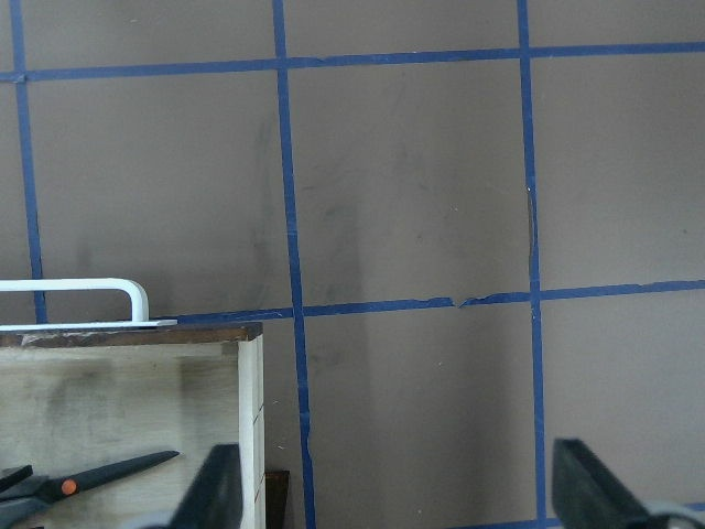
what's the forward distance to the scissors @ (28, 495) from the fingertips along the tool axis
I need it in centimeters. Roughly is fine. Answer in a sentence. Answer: The forward distance from the fingertips along the gripper's axis to the scissors @ (28, 495) is 19 cm.
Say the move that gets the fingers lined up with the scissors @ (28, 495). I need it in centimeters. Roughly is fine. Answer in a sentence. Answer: Aligning the claw with the scissors @ (28, 495) in the end effector's frame takes 24 cm left and 12 cm down.
